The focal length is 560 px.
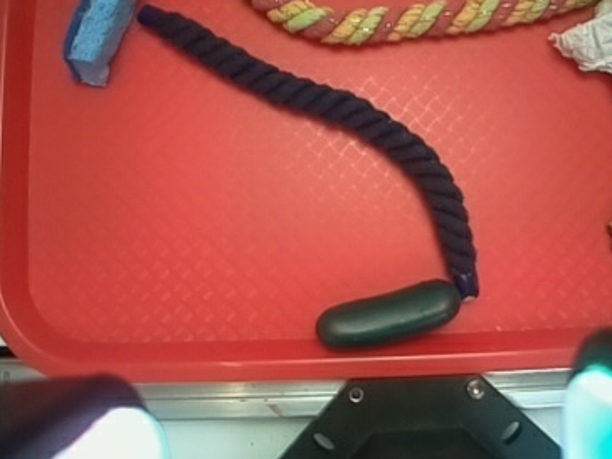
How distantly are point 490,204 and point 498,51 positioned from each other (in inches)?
3.29

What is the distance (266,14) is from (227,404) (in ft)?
0.679

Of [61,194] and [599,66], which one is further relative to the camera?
[61,194]

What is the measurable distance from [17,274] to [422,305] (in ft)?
0.693

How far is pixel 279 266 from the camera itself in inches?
11.57

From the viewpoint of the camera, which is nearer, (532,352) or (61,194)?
(532,352)

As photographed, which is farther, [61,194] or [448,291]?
[61,194]

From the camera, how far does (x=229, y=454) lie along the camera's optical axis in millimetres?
294

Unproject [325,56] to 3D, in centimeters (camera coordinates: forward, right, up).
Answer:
(29.7, 1.0, 9.3)

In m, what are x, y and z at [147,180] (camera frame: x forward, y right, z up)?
(0.304, -0.085, 0.026)

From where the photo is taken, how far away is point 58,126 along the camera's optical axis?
31.0 cm

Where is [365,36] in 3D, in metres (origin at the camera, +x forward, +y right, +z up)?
(0.287, 0.030, 0.102)

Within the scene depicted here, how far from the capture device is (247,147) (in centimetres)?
29.9

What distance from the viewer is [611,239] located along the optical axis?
0.909 feet

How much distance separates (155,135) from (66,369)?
0.422 ft

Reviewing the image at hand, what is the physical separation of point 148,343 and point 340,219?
0.119 metres

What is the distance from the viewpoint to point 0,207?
299 mm

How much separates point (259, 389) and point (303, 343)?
33 millimetres

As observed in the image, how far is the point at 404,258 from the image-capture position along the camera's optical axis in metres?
0.287

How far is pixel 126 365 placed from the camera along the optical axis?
29.0cm

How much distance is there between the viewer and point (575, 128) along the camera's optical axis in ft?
0.924
